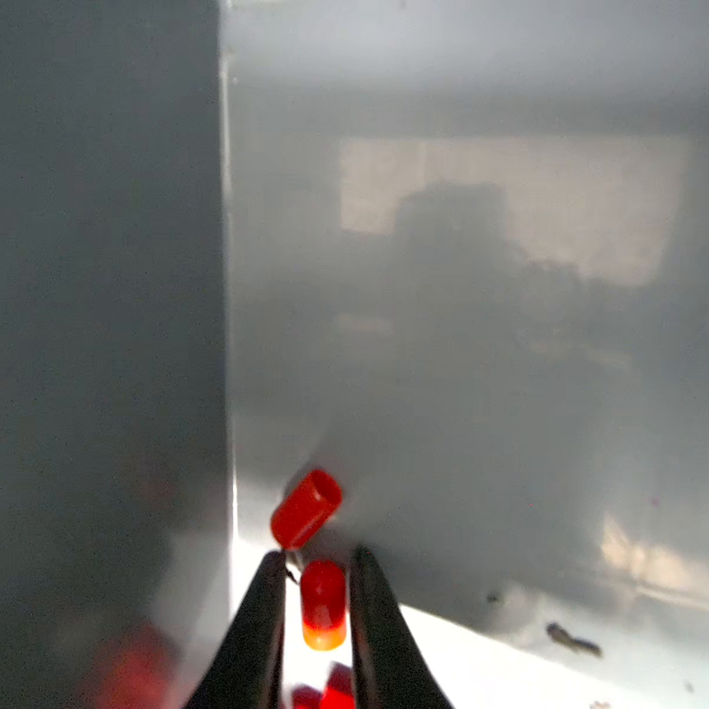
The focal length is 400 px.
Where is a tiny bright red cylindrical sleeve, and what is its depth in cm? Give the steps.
Pixel: (313, 500)
Endpoints: (277, 542), (333, 478)
Apparent size = √((333 − 277)² + (542 − 478)²) = 85 px
Actual size ≈ 2.0 cm
Depth = focal length × actual size / apparent size = 400 × 2.0 / 85 = 9.4 cm
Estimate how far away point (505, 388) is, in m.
0.077
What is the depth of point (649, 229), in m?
0.065
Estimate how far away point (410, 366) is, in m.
0.081
